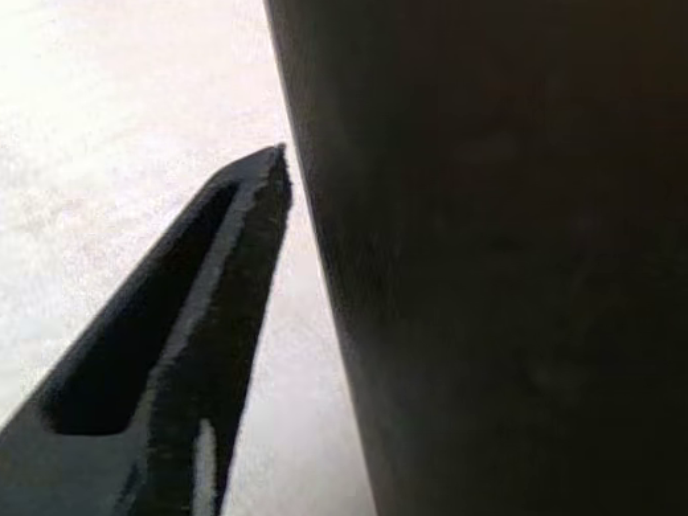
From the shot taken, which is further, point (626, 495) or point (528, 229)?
point (626, 495)

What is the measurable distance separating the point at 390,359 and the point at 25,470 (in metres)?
0.030

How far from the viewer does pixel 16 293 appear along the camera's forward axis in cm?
20.6

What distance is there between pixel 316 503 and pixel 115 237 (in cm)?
9.6

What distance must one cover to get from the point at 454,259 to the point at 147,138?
0.204 metres

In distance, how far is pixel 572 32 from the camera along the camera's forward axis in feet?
0.154

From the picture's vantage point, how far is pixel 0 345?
193mm

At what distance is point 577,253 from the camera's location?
0.058m

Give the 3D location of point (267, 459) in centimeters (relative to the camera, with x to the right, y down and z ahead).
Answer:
(-1.3, 3.5, 16.0)

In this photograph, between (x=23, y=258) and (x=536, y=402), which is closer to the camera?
(x=536, y=402)

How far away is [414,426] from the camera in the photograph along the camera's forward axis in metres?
0.085

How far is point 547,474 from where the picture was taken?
79 millimetres

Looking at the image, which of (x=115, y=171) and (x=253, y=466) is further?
(x=115, y=171)

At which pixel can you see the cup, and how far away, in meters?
(618, 123), 0.050 meters

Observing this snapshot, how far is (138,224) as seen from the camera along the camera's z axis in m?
0.223

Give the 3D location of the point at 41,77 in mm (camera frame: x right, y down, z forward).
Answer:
(-95, -58, 292)

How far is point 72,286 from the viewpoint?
206mm

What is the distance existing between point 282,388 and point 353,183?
0.362 ft
